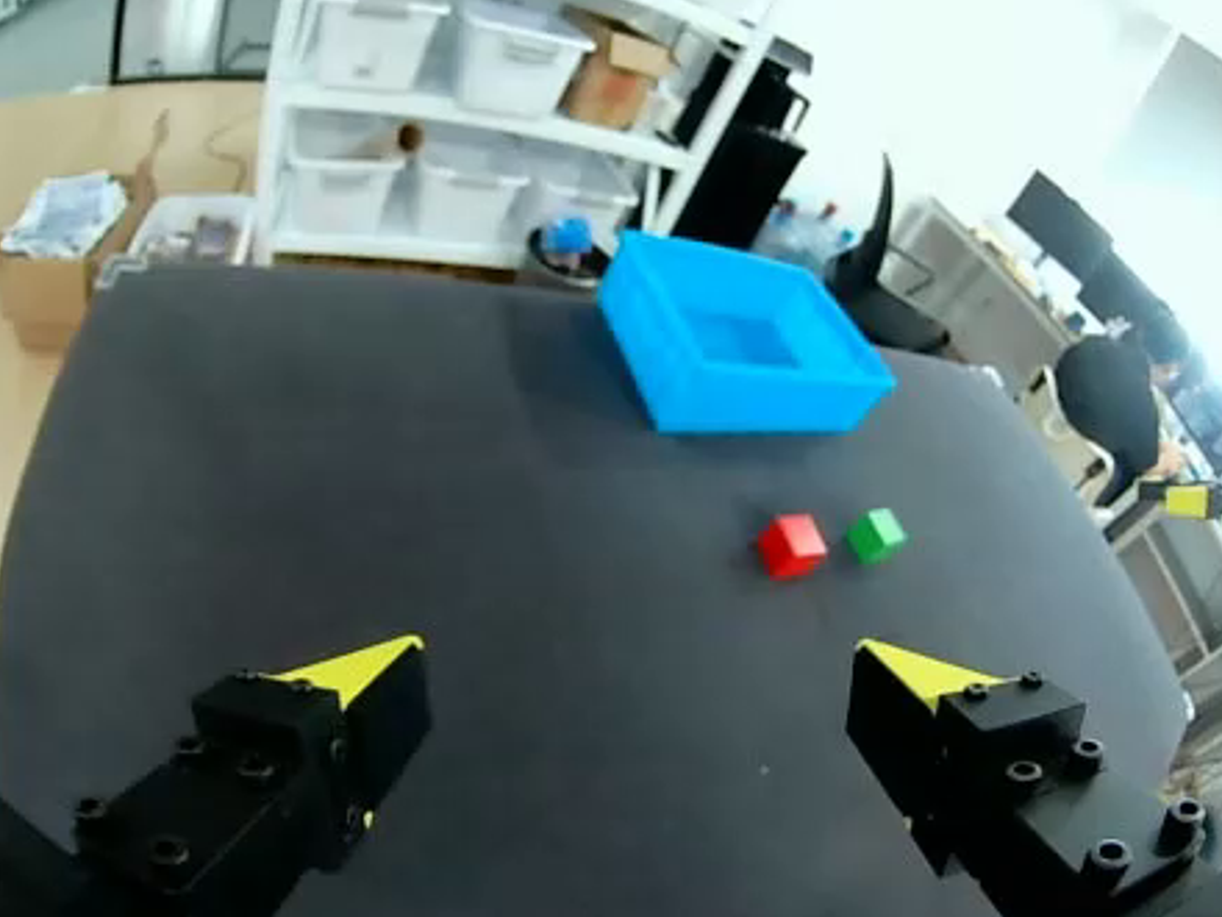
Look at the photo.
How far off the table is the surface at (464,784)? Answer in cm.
0.0
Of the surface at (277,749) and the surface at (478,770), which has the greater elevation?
surface at (277,749)
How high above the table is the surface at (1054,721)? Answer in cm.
23.2
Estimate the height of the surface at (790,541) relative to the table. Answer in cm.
2.6
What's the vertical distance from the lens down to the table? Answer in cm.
27.1
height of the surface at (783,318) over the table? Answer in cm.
1.9
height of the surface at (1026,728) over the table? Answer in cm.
23.0
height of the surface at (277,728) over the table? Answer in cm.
18.1
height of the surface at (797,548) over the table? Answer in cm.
2.6
